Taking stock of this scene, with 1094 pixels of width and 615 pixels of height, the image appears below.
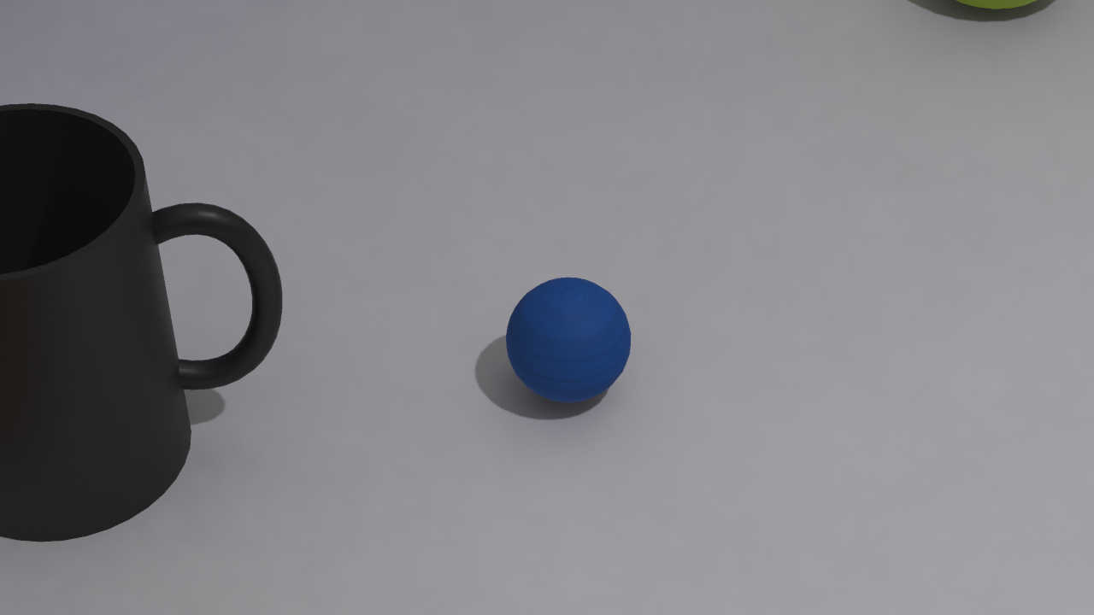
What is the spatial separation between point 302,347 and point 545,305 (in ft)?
0.33

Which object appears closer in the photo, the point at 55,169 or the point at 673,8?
the point at 55,169

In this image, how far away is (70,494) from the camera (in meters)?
0.67

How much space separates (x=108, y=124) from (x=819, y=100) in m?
0.32

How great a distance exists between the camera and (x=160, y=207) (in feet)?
2.64

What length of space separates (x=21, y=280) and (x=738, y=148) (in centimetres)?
32.3

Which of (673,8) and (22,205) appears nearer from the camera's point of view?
(22,205)

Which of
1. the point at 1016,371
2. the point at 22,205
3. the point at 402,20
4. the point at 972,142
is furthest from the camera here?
the point at 402,20

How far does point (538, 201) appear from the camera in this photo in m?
0.81

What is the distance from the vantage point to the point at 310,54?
0.88 m

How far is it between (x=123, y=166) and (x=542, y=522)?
177 millimetres

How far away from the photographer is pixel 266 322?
2.234ft

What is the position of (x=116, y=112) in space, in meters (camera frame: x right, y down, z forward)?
(-0.175, -0.079, 0.849)

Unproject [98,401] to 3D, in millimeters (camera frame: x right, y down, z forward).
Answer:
(-139, 29, 648)

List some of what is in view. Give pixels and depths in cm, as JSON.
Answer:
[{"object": "mug", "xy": [98, 325], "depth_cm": 63.1}]

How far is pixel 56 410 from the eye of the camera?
64.2cm

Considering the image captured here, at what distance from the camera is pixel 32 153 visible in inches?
26.60

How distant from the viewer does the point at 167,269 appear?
2.551 feet
